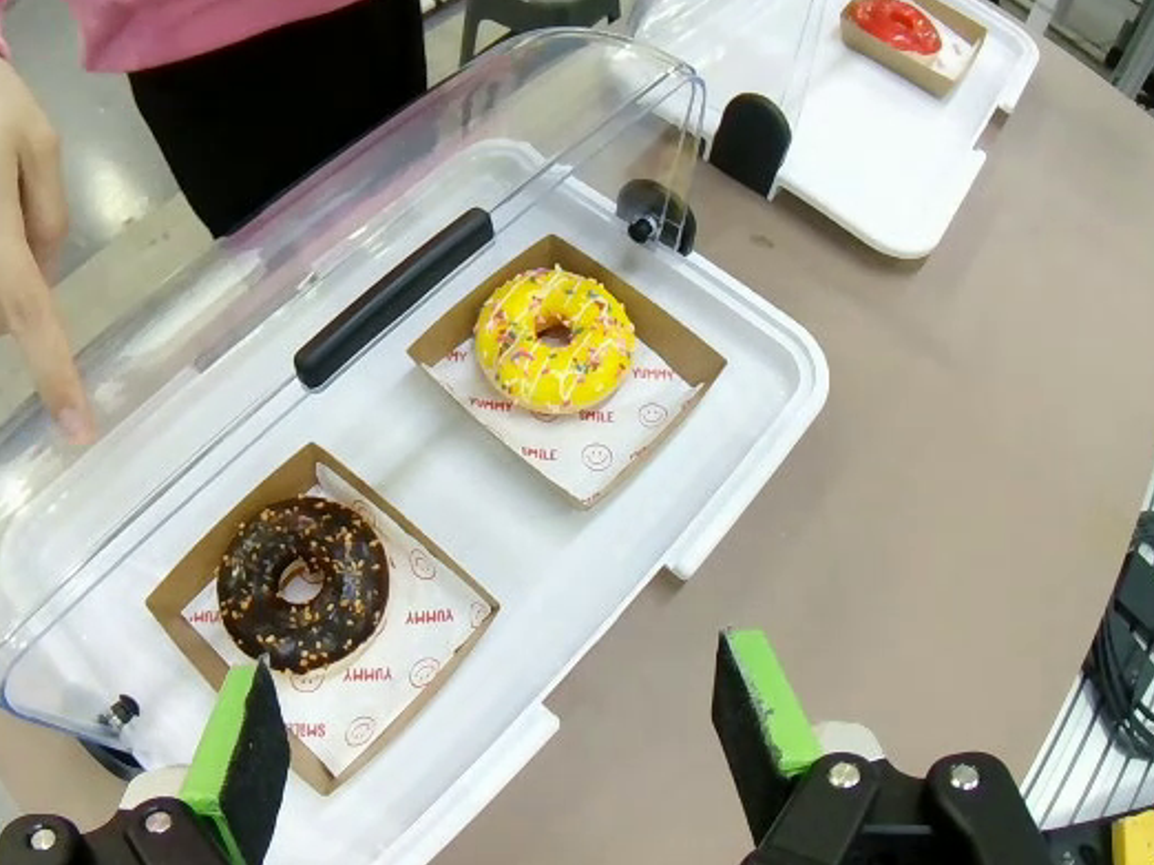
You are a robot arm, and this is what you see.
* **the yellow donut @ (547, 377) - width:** 90 millimetres
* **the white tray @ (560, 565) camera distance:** 431 millimetres
